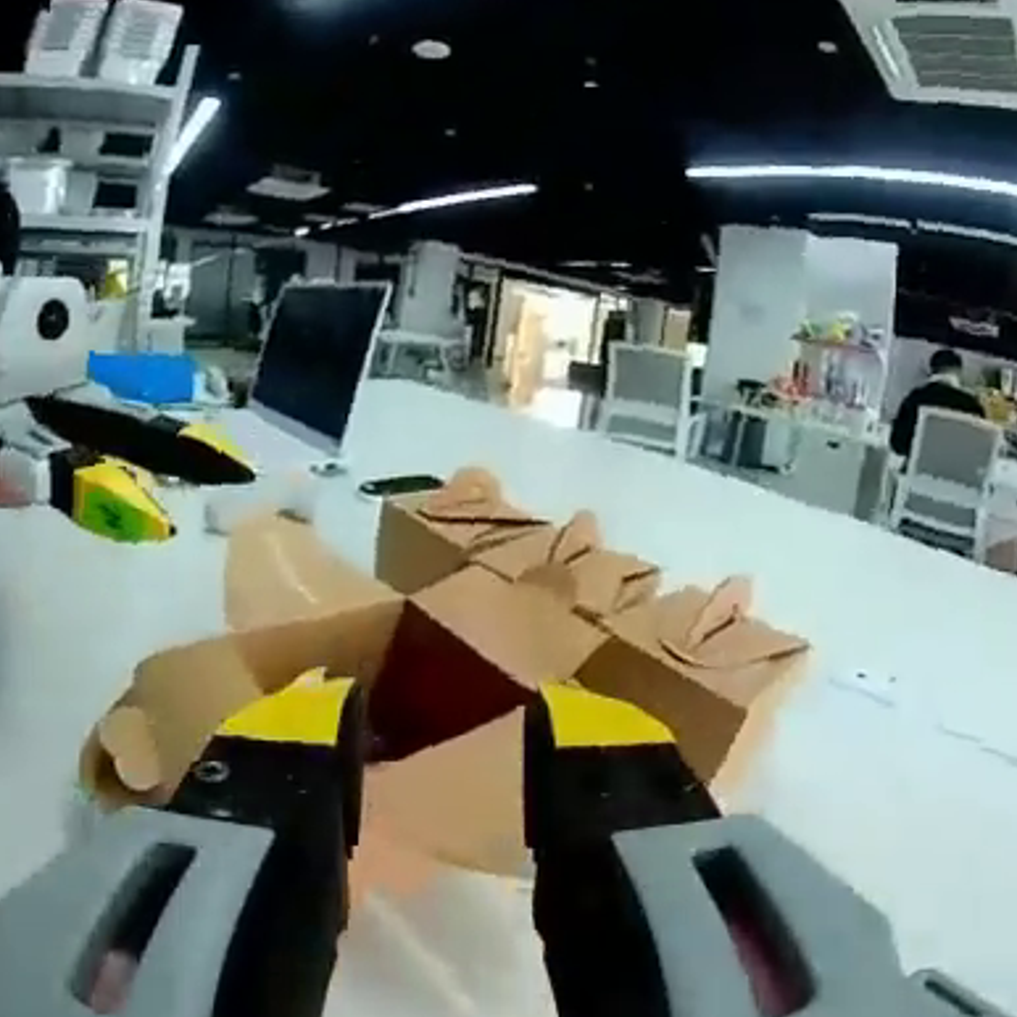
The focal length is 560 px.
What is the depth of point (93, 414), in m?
0.266
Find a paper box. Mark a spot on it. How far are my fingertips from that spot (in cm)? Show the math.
Where the fingertips would meet: at (488, 654), depth ≈ 12.8 cm
Paper box: at (436, 530), depth ≈ 36.9 cm
Forward = object depth - fingertip depth = 36.9 - 12.8 = 24.1 cm
Right of the fingertips ≈ -1.6 cm
Down from the fingertips ≈ 1.4 cm
Straight-line distance = sqrt(forward^2 + right^2 + down^2) = sqrt(24.1^2 + (-1.6)^2 + 1.4^2) = 24.2 cm
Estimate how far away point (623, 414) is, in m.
2.679
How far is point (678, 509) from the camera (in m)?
0.751
